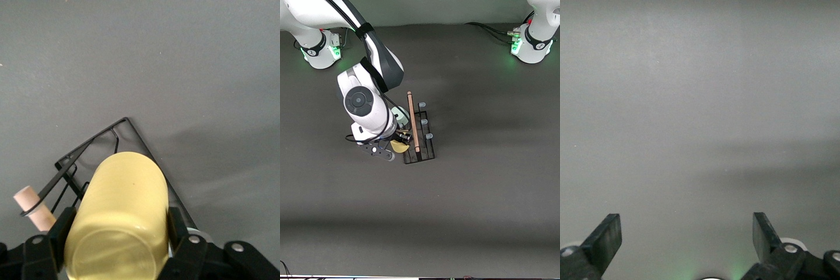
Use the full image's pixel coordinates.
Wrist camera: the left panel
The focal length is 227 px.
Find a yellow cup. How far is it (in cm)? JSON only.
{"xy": [124, 198], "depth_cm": 12.7}
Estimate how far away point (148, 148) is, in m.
0.331
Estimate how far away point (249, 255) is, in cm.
9.8
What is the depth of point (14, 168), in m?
0.355
